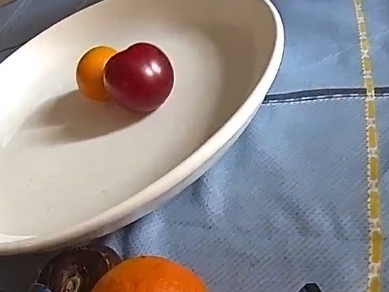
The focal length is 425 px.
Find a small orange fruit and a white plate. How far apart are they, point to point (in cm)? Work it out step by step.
Small orange fruit: at (95, 73), depth ≈ 25.7 cm
White plate: at (10, 209), depth ≈ 24.2 cm
Difference in the image plane ≈ 9.8 cm
Depth difference = 25.7 - 24.2 = 1.5 cm
Distance = √(difference in the image plane² + depth difference²) = √(9.8² + 1.5²) = 9.9 cm
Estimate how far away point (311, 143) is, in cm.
20.4
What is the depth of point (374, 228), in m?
0.161
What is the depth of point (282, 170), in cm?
19.9
